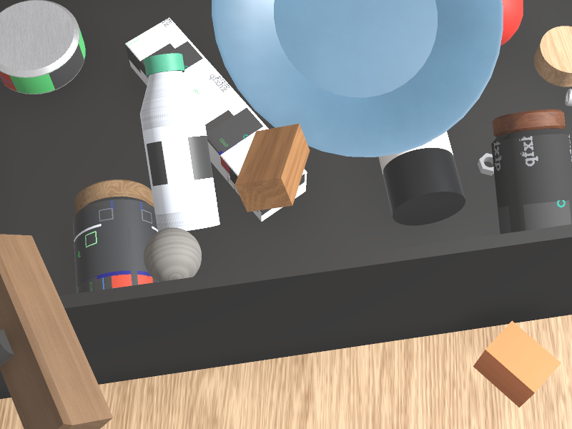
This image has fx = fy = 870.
1. Estimate the distance between the camera and the spot at pixel (467, 315). (Unit: m)
Measured from the camera, the spot at pixel (467, 315) is 0.662 m away.
2. Estimate the distance between the camera and the can at (39, 46). (Unit: m)
Measured from the camera, the can at (39, 46) is 0.768 m away.
3. Estimate the distance between the camera and the jar at (532, 170). (Unit: m)
Measured from the camera, the jar at (532, 170) is 0.674 m away.
